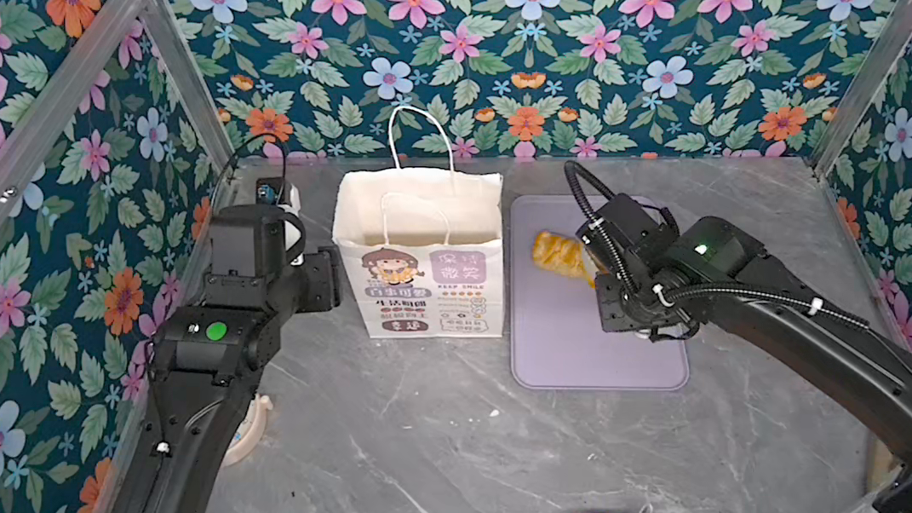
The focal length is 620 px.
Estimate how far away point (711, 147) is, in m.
1.249
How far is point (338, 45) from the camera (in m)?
1.067
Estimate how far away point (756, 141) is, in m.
1.229
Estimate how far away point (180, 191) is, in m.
1.128
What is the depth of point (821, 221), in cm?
114.1
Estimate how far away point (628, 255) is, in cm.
58.1
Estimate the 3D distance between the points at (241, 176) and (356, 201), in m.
0.489
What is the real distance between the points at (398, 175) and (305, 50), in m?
0.380
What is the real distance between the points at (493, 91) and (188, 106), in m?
0.553
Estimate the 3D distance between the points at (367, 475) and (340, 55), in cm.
68.4
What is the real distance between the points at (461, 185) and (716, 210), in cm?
54.9
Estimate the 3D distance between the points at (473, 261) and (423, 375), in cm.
24.7
